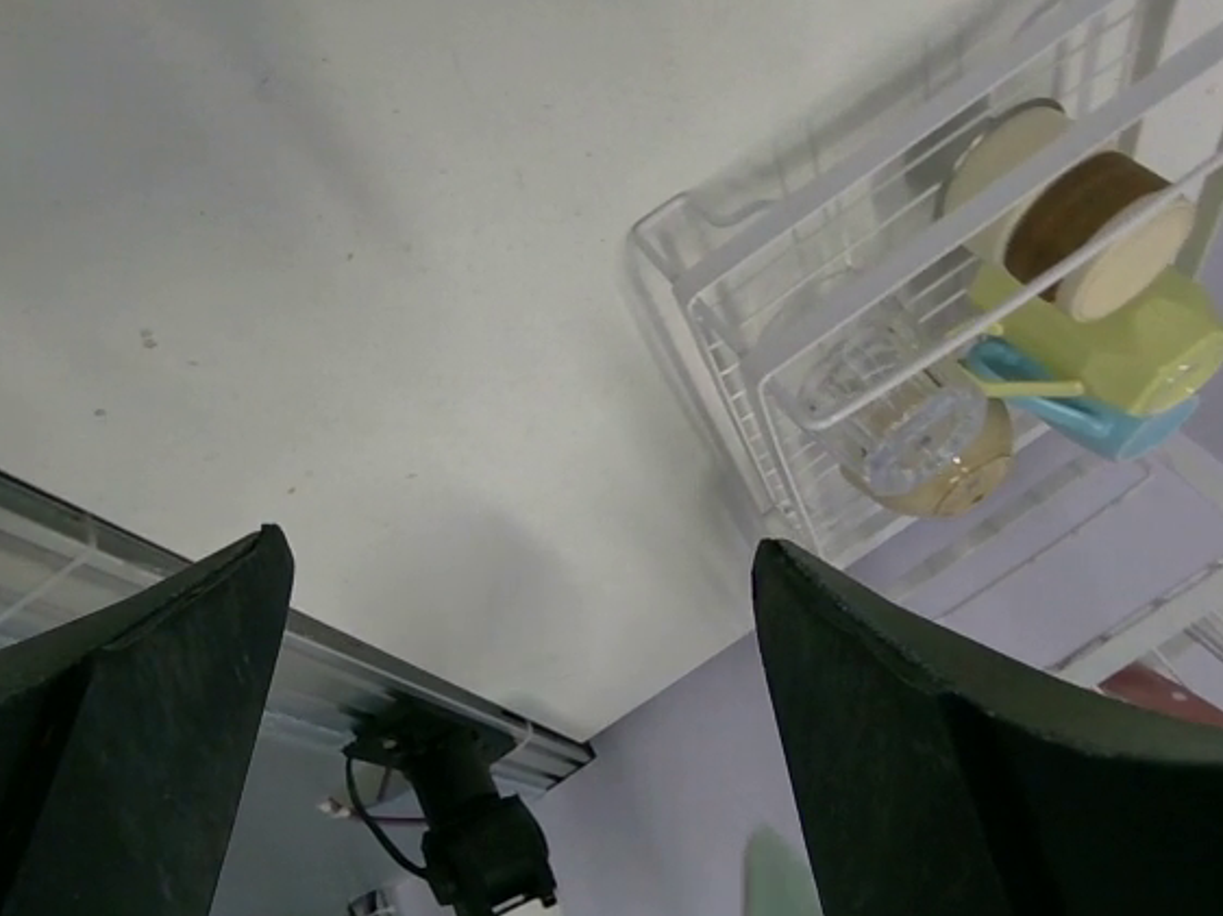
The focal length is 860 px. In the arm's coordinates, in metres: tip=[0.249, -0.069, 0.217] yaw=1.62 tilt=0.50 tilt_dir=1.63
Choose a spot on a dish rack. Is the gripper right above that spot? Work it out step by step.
Dish rack: at (834, 192)
Spot straight below the gripper: (224, 56)
Offset right in the image ≈ 0.223 m
Offset up in the image ≈ -0.084 m
Image right, in the arm's axes = (cos(yaw), sin(yaw)) = (cos(1.62), sin(1.62)) = (-0.049, 0.999)
Image up, in the arm's axes = (-sin(yaw), cos(yaw)) = (-0.999, -0.049)
Move = offset right · image right + offset up · image up = 0.223 · (-0.049, 0.999) + (-0.084) · (-0.999, -0.049) = (0.073, 0.227) m
Target = tip + move = (0.249, -0.069) + (0.073, 0.227) = (0.322, 0.158) m
Length of the move = √(0.073² + 0.227²) = 0.238 m
Lined up (within 0.02 m)? 0.238 ≥ 0.02, so no
